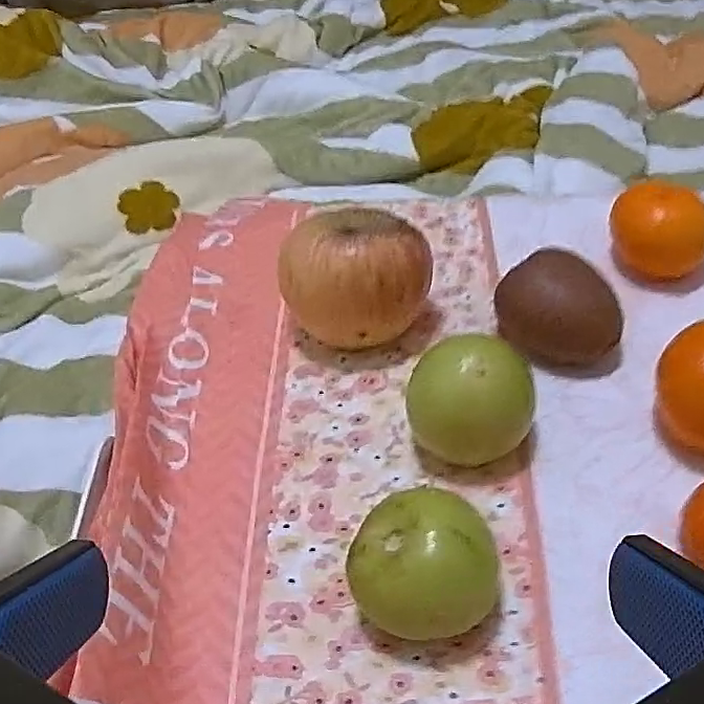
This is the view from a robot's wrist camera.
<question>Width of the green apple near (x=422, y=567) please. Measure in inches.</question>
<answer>2.0 inches</answer>
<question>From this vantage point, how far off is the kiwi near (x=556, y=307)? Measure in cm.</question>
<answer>34.9 centimeters</answer>
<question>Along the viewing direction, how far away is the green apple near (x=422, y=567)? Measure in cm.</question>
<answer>25.0 centimeters</answer>
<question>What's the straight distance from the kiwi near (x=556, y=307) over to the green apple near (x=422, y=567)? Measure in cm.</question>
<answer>15.2 centimeters</answer>
